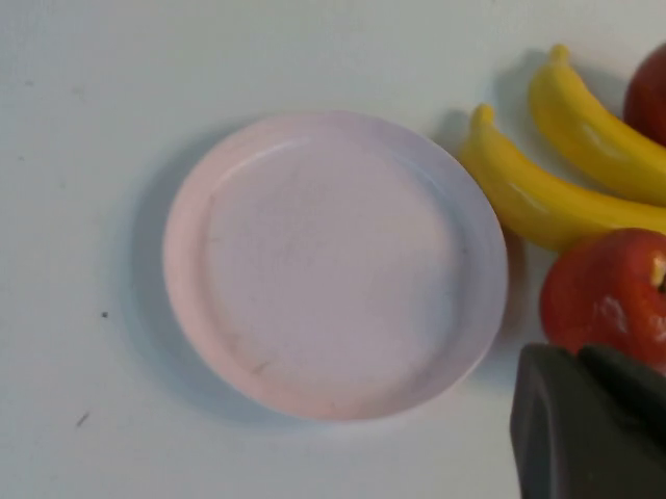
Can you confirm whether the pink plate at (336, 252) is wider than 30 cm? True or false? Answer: false
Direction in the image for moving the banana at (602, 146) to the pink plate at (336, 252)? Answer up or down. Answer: down
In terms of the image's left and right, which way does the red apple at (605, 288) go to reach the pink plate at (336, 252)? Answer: left
